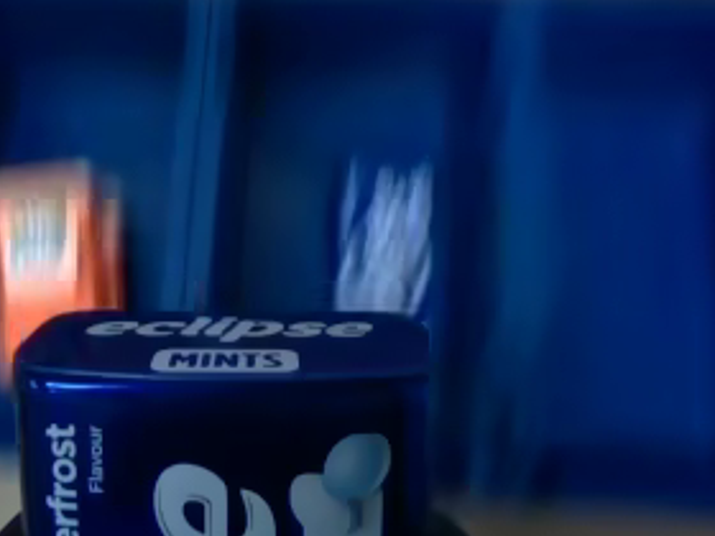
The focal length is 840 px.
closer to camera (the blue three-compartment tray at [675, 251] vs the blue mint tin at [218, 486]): The blue mint tin.
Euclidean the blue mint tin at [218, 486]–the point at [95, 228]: 238 mm.
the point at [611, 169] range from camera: 353 mm.
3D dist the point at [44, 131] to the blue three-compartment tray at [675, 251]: 260 mm.
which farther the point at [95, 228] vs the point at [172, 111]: The point at [172, 111].
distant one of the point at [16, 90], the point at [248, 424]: The point at [16, 90].
